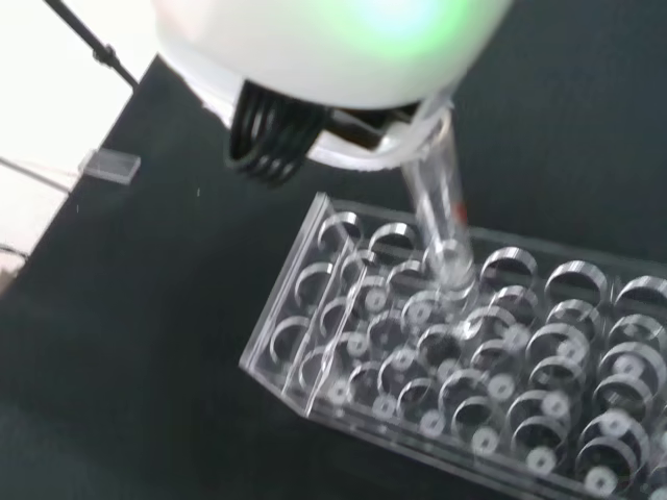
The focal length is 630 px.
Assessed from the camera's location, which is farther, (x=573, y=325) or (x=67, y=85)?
(x=67, y=85)

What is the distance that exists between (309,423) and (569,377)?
12.0cm

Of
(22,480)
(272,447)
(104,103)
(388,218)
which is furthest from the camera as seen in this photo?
(104,103)

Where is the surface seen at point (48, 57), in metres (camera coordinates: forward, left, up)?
(1.763, 0.790, 0.531)

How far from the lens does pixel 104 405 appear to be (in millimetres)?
342

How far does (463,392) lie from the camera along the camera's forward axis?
284 millimetres

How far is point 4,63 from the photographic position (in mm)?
1681

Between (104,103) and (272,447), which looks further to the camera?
(104,103)

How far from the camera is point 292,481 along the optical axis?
0.293 m

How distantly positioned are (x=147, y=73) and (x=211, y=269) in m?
0.178

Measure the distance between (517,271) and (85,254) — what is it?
0.847 ft

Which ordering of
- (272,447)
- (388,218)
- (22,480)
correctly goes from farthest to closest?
(22,480), (272,447), (388,218)

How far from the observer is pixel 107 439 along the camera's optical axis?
1.090 ft

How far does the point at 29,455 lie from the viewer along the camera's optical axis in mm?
342

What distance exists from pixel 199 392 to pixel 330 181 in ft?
0.447

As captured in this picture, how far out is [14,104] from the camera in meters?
1.728

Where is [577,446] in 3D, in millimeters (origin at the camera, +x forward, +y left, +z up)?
(261, -98, -80)

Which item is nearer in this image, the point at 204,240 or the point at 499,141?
the point at 499,141

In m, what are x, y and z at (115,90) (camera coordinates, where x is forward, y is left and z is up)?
(1.686, 0.581, 0.424)

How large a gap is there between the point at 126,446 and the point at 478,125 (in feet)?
0.827

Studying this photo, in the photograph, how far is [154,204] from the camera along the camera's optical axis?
398mm

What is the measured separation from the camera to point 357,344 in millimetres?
309

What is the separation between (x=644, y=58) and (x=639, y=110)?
34 mm
